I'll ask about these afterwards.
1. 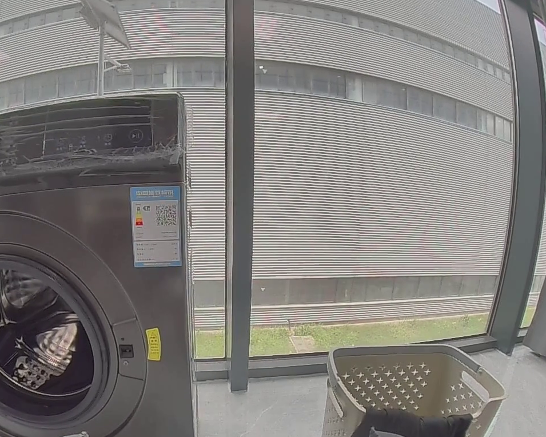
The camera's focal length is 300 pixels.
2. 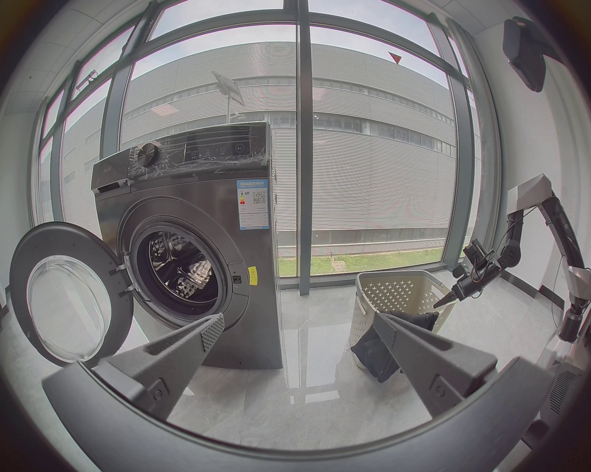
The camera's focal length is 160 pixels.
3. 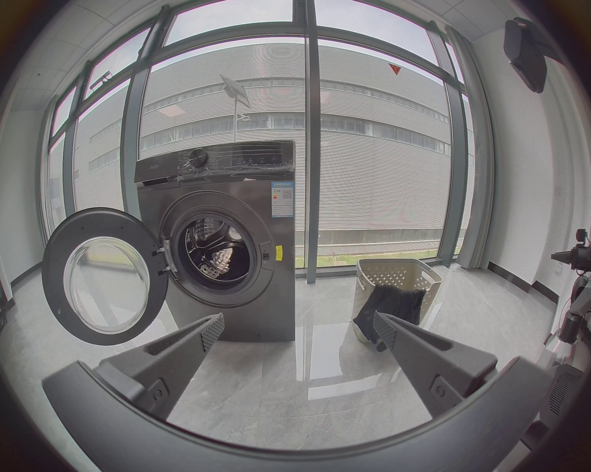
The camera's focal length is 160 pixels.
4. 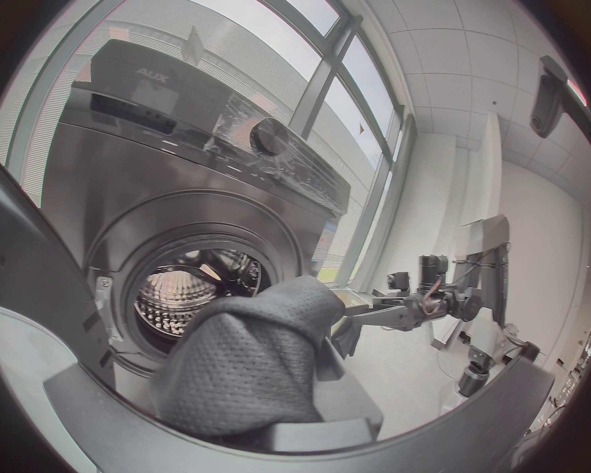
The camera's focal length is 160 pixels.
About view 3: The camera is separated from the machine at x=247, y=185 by 45.7 cm.
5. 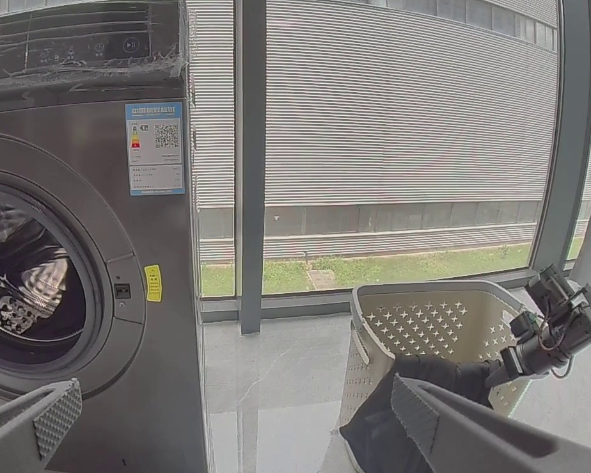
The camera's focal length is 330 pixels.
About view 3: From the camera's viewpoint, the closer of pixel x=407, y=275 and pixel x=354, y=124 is pixel x=407, y=275.
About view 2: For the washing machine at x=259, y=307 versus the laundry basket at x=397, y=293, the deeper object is the laundry basket.
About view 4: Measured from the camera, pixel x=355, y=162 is 155.2 cm away.
